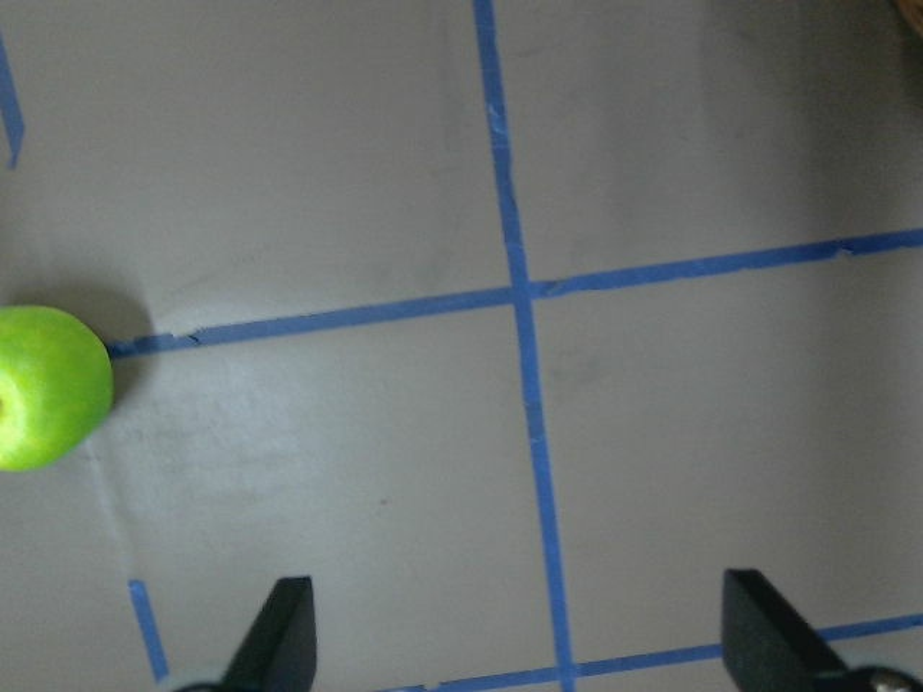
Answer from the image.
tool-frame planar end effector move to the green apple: Left 21 cm; up 3 cm.
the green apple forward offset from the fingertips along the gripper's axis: 16 cm.
